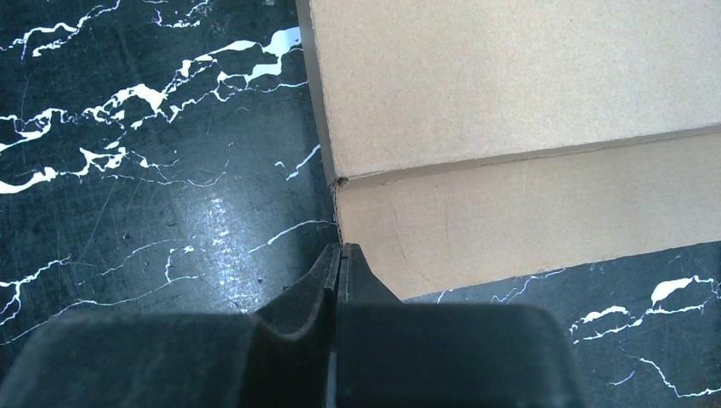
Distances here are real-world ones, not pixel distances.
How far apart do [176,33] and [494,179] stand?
16.9 centimetres

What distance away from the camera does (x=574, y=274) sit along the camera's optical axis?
19.5cm

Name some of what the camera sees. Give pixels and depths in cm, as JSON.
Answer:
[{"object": "box", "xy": [510, 102], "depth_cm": 18.4}]

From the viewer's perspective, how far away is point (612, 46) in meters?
0.191

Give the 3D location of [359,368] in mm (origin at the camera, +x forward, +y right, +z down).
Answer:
(30, 0, 13)

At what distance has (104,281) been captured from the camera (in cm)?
16.8

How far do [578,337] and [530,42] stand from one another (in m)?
0.157

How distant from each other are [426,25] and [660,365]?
8.76 inches

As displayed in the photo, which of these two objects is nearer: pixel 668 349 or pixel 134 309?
pixel 134 309

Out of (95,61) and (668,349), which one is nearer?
(95,61)

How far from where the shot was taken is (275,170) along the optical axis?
0.177 meters

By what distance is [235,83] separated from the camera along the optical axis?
0.174 m

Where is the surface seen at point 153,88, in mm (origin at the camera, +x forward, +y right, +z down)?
(170, -97, -55)

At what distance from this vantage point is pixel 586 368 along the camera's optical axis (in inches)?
7.73

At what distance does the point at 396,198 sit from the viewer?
0.595ft

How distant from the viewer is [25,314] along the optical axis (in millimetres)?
164

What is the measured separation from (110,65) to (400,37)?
0.444ft
